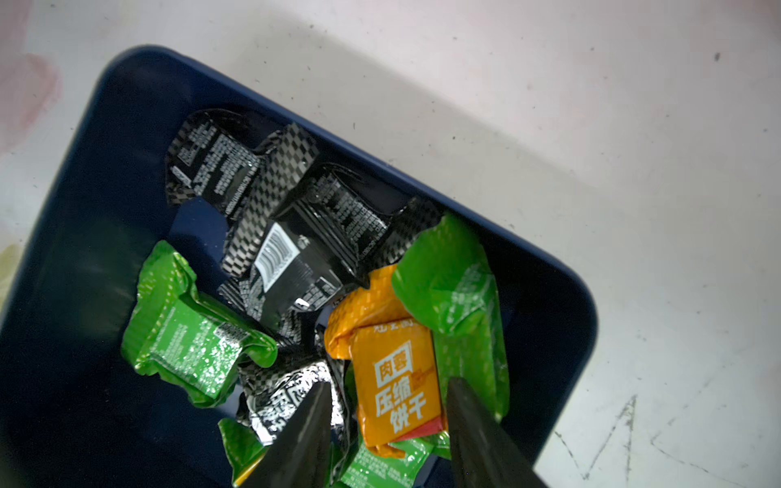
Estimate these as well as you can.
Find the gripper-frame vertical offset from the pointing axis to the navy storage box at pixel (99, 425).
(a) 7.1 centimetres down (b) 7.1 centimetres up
(a) 7.1 centimetres down
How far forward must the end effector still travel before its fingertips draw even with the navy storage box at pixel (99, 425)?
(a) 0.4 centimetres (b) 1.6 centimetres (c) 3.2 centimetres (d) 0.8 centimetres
(c) 3.2 centimetres
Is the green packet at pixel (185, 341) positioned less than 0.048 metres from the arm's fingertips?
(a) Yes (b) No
(b) No
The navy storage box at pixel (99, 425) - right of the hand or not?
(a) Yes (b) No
(b) No
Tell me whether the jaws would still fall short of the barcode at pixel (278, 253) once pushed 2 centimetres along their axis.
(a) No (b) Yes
(b) Yes
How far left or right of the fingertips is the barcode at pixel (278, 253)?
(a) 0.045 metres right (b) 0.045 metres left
(b) 0.045 metres left
